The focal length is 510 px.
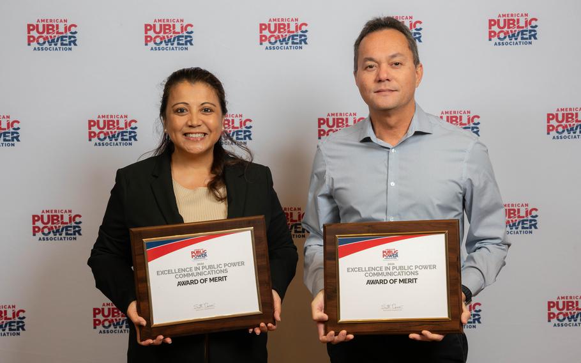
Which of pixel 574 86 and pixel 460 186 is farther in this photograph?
pixel 574 86

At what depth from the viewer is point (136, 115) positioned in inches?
100

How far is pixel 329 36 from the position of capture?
99.1 inches

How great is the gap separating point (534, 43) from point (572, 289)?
1.25m

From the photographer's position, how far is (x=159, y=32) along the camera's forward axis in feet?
8.29

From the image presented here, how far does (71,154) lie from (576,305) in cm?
267

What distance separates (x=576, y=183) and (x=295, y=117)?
1446 millimetres

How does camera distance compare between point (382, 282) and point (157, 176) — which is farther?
point (157, 176)

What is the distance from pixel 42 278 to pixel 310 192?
65.1 inches

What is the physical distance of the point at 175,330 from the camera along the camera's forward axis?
53.6 inches

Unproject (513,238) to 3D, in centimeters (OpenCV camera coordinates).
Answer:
(113, 29, 255)

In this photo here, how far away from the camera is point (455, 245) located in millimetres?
1302

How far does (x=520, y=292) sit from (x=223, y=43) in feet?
6.40

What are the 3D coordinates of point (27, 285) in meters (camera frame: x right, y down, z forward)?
(-1.35, 0.53, 2.59)

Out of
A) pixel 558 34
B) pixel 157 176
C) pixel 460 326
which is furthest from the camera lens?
pixel 558 34

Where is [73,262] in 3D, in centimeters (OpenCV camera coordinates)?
(-111, 41, 259)

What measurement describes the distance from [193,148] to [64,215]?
1.35 meters

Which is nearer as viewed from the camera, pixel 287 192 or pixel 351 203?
pixel 351 203

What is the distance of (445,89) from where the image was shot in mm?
2520

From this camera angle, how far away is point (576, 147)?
2.53m

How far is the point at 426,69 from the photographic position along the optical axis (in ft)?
8.26

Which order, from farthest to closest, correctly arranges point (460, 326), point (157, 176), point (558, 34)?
1. point (558, 34)
2. point (157, 176)
3. point (460, 326)

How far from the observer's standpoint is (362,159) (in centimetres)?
161
